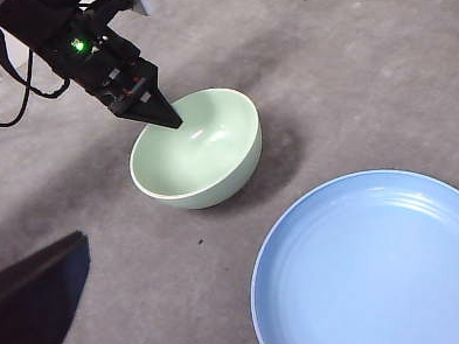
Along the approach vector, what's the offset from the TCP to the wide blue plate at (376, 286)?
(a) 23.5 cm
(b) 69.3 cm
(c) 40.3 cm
(a) 23.5 cm
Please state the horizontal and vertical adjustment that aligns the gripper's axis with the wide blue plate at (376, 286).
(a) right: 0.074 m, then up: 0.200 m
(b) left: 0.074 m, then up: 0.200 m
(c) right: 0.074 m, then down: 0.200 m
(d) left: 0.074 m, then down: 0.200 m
(c) right: 0.074 m, then down: 0.200 m
